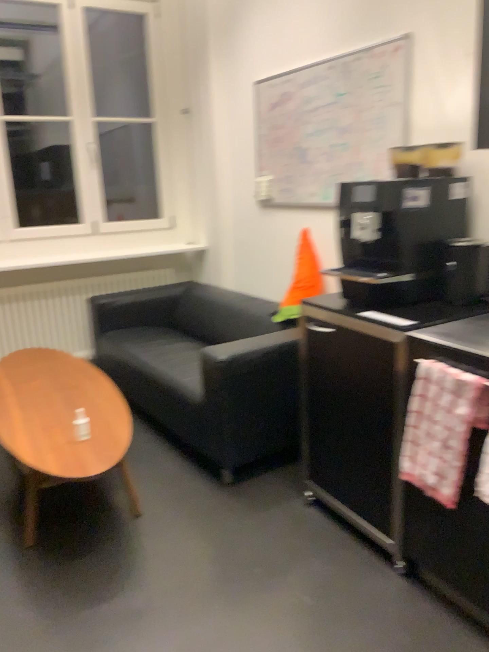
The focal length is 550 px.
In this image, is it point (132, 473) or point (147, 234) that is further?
point (147, 234)

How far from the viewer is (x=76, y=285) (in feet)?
12.7

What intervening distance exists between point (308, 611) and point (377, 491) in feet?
1.52

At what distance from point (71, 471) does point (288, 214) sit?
6.47 feet

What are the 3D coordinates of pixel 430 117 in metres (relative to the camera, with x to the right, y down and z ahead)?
(0.75, -0.81, 2.20)

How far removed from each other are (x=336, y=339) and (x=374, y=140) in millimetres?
998

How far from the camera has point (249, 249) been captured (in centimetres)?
355

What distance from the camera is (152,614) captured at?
1786 millimetres

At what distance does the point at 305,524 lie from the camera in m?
2.22

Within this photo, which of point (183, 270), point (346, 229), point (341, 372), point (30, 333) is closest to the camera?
point (346, 229)

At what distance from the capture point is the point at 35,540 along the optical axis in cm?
218

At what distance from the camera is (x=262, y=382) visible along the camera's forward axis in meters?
2.34

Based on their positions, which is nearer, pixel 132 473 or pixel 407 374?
pixel 407 374

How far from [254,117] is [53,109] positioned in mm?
1552

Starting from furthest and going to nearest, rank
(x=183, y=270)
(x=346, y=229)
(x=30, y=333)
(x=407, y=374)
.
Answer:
(x=183, y=270)
(x=30, y=333)
(x=346, y=229)
(x=407, y=374)

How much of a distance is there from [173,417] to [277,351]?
2.93 ft

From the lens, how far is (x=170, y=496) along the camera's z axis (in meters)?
2.46

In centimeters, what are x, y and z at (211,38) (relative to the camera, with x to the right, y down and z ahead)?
(-20, -176, 343)

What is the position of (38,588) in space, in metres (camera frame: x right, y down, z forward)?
(-0.72, 0.95, 1.92)

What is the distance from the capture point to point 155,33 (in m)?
3.78

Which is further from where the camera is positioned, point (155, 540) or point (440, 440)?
point (155, 540)

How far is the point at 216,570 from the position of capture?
1976 millimetres

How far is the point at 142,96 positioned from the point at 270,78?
4.52 feet
